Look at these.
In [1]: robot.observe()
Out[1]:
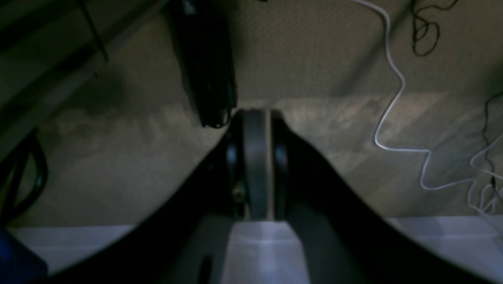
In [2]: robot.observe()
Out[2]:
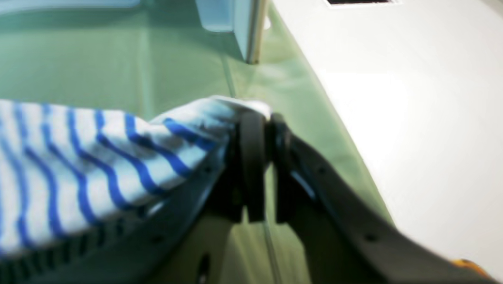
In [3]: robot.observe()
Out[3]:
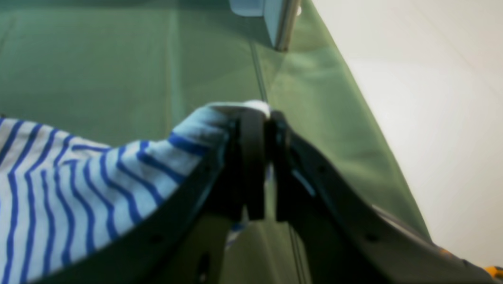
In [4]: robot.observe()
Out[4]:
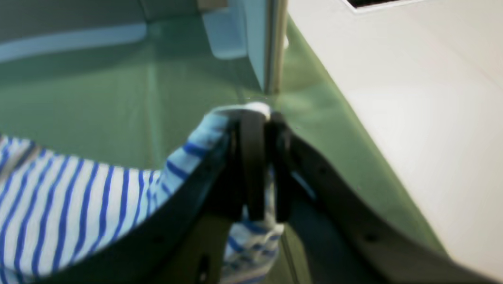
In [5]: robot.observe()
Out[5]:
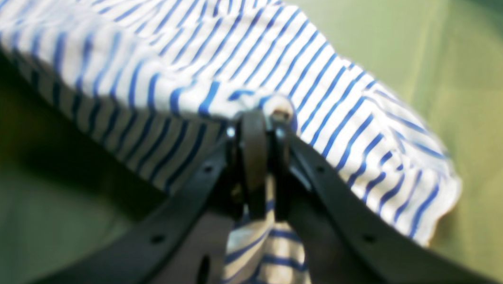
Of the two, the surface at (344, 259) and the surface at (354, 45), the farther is the surface at (354, 45).
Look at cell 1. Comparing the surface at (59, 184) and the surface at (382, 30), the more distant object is the surface at (59, 184).
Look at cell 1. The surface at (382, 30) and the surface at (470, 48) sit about 257 mm from each other.
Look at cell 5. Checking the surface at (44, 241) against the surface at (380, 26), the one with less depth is the surface at (44, 241).
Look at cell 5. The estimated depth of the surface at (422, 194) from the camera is 220 mm.
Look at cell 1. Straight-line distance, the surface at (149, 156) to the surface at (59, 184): 401 mm.
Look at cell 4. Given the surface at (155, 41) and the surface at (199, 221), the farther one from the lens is the surface at (155, 41).
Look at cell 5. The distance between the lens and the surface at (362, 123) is 245 mm.
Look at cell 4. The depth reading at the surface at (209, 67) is 464 mm.
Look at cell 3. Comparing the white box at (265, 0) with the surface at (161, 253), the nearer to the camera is the surface at (161, 253).
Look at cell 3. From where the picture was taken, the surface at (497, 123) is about 416 mm away.
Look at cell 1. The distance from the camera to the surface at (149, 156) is 913 mm.
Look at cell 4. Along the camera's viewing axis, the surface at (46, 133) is 394 mm out.
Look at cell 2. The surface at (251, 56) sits 470 mm from the camera.
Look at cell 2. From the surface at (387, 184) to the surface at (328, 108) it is 150 mm.
